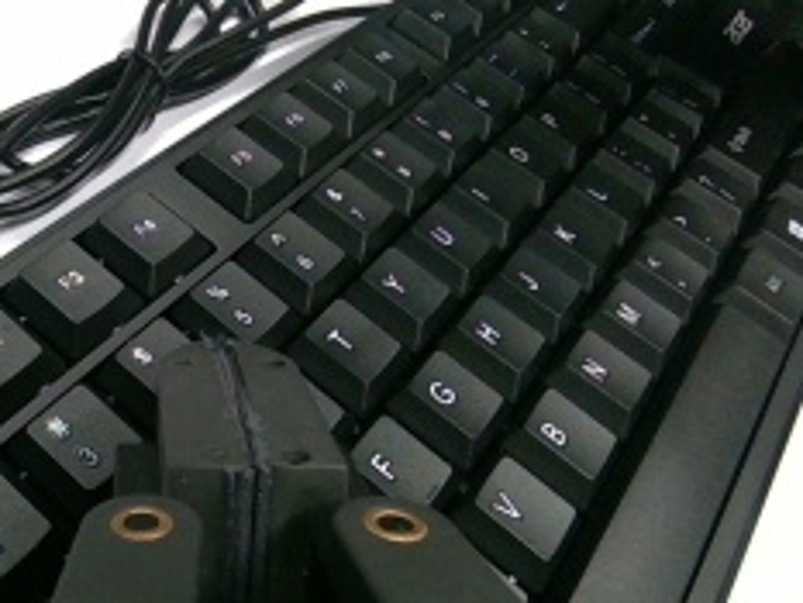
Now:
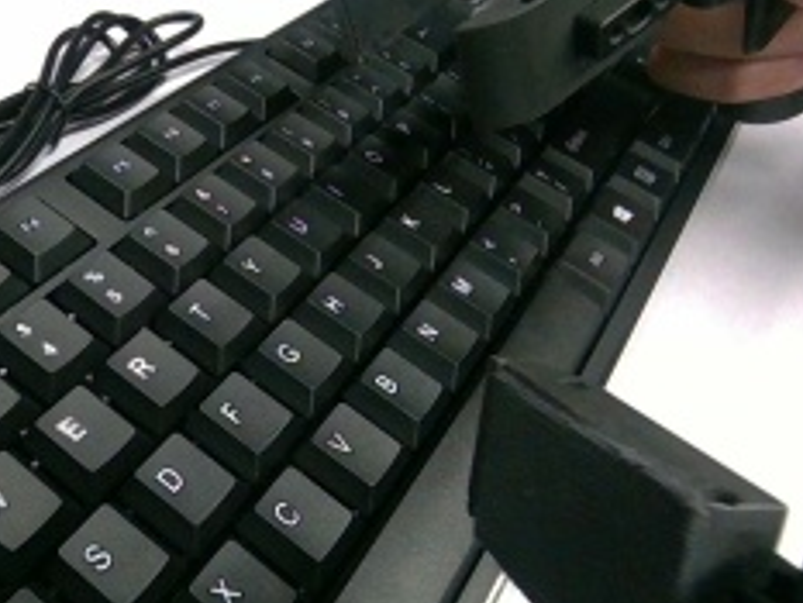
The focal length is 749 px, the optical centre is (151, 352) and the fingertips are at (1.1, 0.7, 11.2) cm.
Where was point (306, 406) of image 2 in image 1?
[465, 458]
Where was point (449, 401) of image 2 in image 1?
[624, 453]
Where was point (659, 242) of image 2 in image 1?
out of view
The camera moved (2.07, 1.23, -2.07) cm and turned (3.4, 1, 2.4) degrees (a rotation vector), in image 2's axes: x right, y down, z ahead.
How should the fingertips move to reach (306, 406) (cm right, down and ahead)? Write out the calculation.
Match in image 1: (465, 458)
Lens distortion: small
With the camera's turn undone = (465, 458) rotated by (-3.4, -1, -2.4) degrees = (458, 490)
Parallax in x = 458 - 306 = 152 px
Pixels from centre = 458 - 151 = 307 px
Depth = (focal length · move right - pixels from centre · move ahead) / parallax = (749 · 2.07 - 307 · (-2.07)) / 152 = (1550.43 - (-635.49)) / 152 = 2185.92 / 152 = 14.4 cm
Right of the camera = (x - centre x) · depth / focal length = (306 - 151) · 14.4 / 749 = 3.0 cm
Down from the camera = (y - centre y) · depth / focal length = (406 - 352) · 14.4 / 749 = 1.0 cm
Offset = (right, down, depth) - fingertips = (3.0, 1.0, 14.4) - (1.1, 0.7, 11.2) = (1.9, 0.3, 3.2) cm
Between the fingers? no
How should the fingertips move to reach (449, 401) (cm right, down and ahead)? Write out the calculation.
Match in image 1: (624, 453)
Lens distortion: small
With the camera's turn undone = (624, 453) rotated by (-3.4, -1, -2.4) degrees = (615, 478)
Parallax in x = 615 - 449 = 166 px
Pixels from centre = 615 - 151 = 464 px
Depth = (focal length · move right - pixels from centre · move ahead) / parallax = (749 · 2.07 - 464 · (-2.07)) / 166 = (1550.43 - (-960.48)) / 166 = 2510.91 / 166 = 15.1 cm
Right of the camera = (x - centre x) · depth / focal length = (449 - 151) · 15.1 / 749 = 6.0 cm
Down from the camera = (y - centre y) · depth / focal length = (401 - 352) · 15.1 / 749 = 1.0 cm
Offset = (right, down, depth) - fingertips = (6.0, 1.0, 15.1) - (1.1, 0.7, 11.2) = (4.9, 0.3, 3.9) cm
Between the fingers? no
